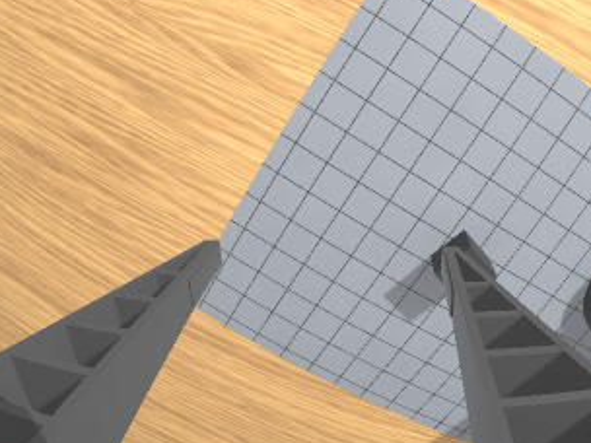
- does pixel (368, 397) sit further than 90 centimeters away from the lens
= Nope.
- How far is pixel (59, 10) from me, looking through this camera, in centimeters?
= 33.2
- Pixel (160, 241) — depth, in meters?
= 0.383
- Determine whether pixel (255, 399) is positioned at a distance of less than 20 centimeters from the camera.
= Nope.
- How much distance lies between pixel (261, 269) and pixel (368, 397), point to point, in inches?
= 5.6
